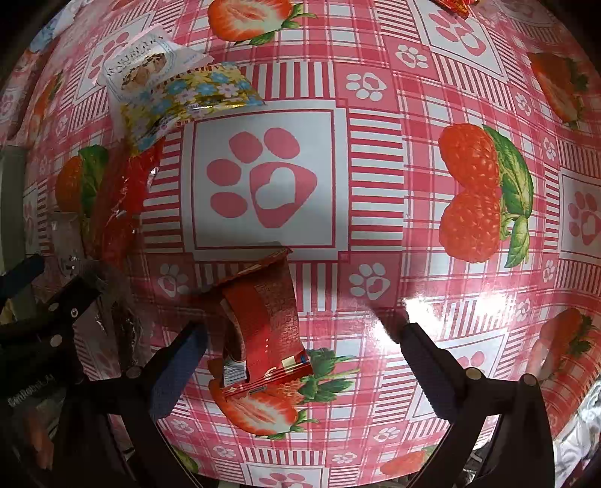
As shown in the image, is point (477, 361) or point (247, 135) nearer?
point (247, 135)

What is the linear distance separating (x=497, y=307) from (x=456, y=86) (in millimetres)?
135

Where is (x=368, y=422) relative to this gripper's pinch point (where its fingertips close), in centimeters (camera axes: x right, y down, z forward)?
(4.7, 8.3, 0.2)

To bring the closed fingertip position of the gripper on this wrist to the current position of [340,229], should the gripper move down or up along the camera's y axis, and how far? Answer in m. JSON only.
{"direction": "up", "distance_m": 0.049}

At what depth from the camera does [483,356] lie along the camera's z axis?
0.117 m

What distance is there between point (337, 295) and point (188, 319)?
80 mm

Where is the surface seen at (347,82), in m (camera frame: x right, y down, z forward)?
(0.021, -0.080, 0.083)

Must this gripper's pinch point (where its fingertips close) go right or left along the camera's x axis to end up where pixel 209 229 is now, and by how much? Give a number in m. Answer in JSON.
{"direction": "left", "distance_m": 0.043}

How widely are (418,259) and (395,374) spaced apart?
0.235 feet

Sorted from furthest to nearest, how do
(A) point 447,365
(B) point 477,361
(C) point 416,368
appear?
(B) point 477,361, (C) point 416,368, (A) point 447,365

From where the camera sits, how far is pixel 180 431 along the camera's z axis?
0.467 feet

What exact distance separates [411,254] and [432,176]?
0.129ft

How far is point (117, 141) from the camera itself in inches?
2.91

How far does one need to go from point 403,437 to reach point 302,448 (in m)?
0.086

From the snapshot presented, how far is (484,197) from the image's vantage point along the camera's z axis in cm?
9.2

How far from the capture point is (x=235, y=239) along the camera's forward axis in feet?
0.334

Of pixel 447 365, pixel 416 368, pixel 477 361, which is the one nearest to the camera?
pixel 447 365

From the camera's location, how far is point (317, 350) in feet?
0.379

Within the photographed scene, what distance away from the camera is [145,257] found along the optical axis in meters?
0.105

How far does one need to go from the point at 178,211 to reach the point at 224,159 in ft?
0.110

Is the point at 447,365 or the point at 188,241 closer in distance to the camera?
the point at 447,365

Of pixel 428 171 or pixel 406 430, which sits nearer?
pixel 428 171

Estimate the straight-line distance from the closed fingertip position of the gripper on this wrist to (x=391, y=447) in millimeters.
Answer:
152

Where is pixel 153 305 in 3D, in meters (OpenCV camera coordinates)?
(-0.084, 0.028, 0.111)

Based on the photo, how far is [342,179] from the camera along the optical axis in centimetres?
9.5

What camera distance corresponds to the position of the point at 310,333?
4.46 inches

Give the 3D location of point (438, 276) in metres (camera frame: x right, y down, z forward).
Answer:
(0.070, 0.010, 0.104)
